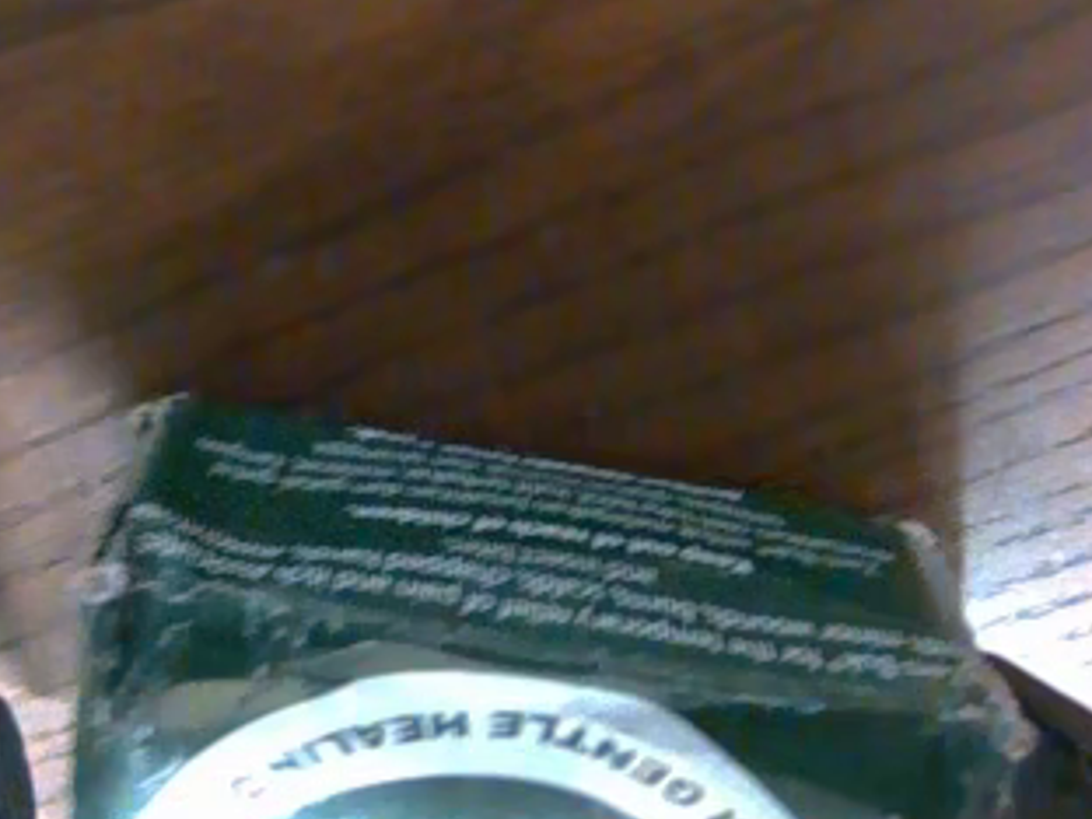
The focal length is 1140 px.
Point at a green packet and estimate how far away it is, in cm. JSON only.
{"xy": [551, 726], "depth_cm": 6.9}
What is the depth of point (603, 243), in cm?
8.5
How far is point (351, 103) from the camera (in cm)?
8.2
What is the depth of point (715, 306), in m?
0.09
